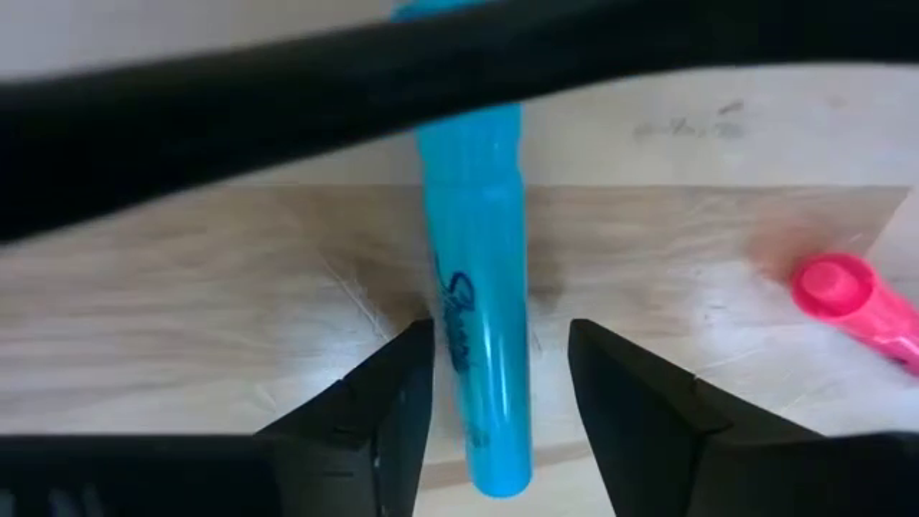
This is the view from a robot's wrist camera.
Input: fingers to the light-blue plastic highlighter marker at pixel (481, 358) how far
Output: My estimate: 1.5 cm.
